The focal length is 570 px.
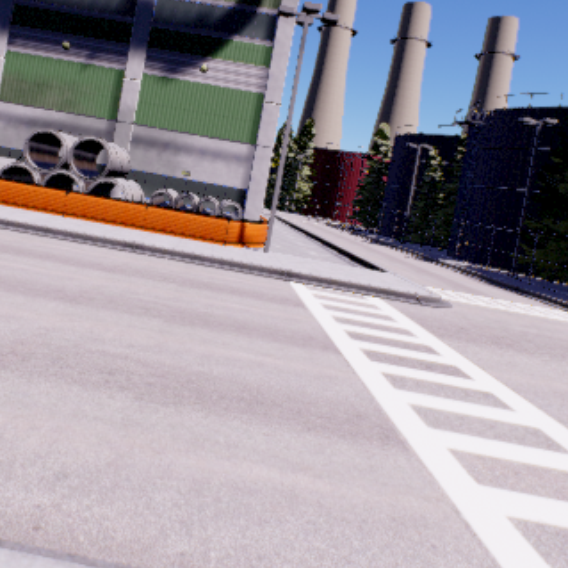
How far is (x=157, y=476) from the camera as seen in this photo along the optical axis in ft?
17.3

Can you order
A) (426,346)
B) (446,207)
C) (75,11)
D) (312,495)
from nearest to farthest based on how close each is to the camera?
1. (312,495)
2. (426,346)
3. (75,11)
4. (446,207)

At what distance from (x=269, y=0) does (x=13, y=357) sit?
2866cm

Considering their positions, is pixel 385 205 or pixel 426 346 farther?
pixel 385 205

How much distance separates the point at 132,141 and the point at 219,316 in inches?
861

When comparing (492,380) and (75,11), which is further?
(75,11)

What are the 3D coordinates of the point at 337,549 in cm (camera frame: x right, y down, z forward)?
(35, 197, 495)

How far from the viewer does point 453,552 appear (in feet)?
17.6

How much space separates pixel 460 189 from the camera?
51.3 m

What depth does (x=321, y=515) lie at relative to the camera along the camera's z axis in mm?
5370

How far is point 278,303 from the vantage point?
14517 mm

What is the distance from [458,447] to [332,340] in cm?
432

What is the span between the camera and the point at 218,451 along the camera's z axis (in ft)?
19.8

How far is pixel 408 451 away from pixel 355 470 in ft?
3.59

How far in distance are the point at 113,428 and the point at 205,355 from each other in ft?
10.4

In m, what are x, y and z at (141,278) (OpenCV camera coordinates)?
(-3.56, -0.17, 13.96)

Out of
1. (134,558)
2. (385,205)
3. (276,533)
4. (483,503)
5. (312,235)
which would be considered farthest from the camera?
(385,205)

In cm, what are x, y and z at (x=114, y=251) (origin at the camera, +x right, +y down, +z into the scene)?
(-531, -103, 1733)

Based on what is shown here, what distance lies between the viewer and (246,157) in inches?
1239

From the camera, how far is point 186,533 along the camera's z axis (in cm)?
460

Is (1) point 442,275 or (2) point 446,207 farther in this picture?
(2) point 446,207

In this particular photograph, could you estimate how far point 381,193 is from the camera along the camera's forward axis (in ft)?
258

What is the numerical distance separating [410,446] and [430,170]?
58161 millimetres
